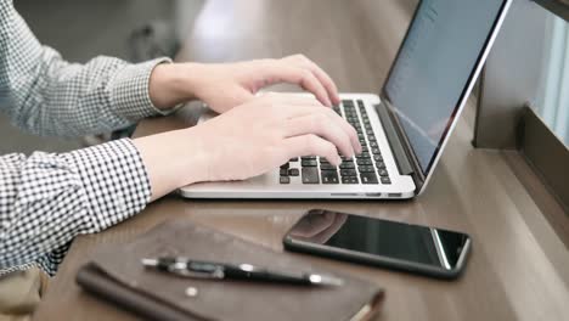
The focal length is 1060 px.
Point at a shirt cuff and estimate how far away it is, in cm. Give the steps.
Location: (112, 181)
Edge pixels: (105, 144), (119, 221)
Span in the image = sqrt((119 - 105)^2 + (221 - 144)^2) = 78 px
True span ≈ 6.3 cm
Depth = focal length * true span / span in the image = 1060 * 6.3 / 78 = 85.6 cm
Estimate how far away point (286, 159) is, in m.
0.879
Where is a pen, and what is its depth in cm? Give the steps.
Location: (234, 271)
Edge pixels: (141, 262), (341, 281)
Span in the image = sqrt((341 - 141)^2 + (281 - 262)^2) = 201 px
True span ≈ 14.0 cm
Depth = focal length * true span / span in the image = 1060 * 14.0 / 201 = 73.8 cm
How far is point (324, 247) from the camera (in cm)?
78.9
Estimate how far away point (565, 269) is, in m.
0.796
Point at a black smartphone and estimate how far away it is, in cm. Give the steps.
Location: (381, 243)
Edge pixels: (288, 231), (466, 255)
Span in the image = sqrt((466 - 288)^2 + (255 - 231)^2) = 180 px
True span ≈ 13.6 cm
Depth = focal length * true span / span in the image = 1060 * 13.6 / 180 = 80.1 cm
